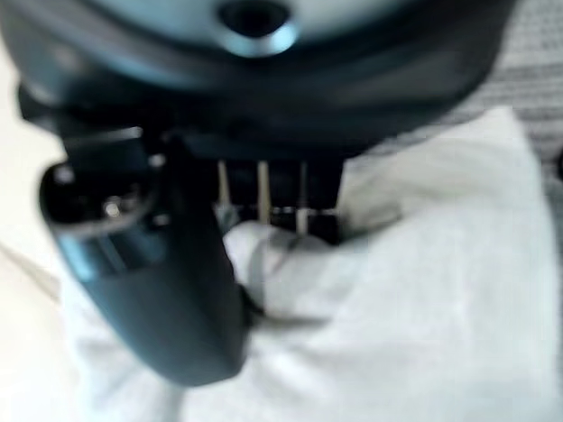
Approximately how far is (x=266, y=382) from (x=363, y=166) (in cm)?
10.9

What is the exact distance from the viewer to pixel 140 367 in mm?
130

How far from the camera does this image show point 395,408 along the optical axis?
0.421 ft

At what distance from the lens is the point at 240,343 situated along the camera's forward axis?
98mm

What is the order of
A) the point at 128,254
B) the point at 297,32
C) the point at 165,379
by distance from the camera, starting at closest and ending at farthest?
1. the point at 297,32
2. the point at 128,254
3. the point at 165,379

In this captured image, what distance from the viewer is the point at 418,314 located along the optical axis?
13.4 centimetres

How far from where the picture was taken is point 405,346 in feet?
0.438

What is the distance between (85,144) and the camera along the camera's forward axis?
62mm

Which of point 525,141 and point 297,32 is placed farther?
point 525,141

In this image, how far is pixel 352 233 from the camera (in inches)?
5.37

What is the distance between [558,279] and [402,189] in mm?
75

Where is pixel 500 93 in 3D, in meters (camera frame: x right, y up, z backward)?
(0.110, 0.059, -0.138)

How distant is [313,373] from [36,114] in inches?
5.45

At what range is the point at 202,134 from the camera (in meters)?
0.066

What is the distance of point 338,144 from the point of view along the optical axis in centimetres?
6.5

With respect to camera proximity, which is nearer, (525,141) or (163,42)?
(163,42)

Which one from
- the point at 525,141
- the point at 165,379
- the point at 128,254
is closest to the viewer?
the point at 128,254

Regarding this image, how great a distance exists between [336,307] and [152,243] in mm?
92

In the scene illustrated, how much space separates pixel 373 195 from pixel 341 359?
0.084 metres

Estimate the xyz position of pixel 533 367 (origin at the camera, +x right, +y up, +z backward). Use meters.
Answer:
(0.118, -0.073, -0.124)

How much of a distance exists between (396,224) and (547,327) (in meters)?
0.074

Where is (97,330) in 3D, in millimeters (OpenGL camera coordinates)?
(-110, -72, -160)

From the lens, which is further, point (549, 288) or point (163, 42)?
point (549, 288)
